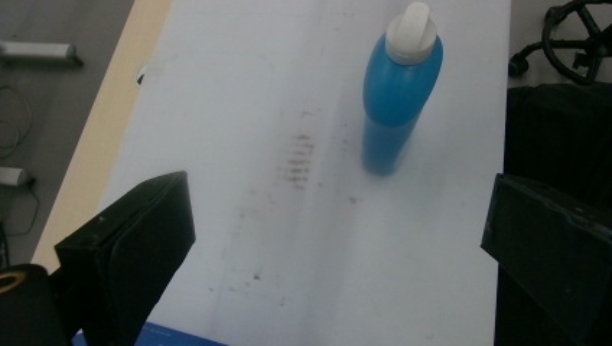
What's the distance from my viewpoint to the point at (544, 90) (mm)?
The depth is 462 millimetres.
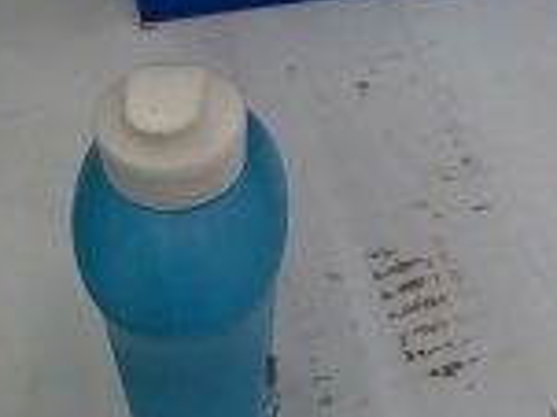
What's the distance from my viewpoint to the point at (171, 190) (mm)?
The depth is 166 millimetres.
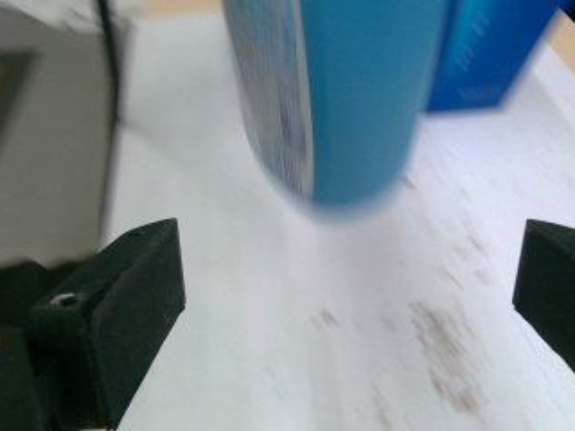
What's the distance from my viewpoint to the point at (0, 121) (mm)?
The depth is 1294 millimetres.
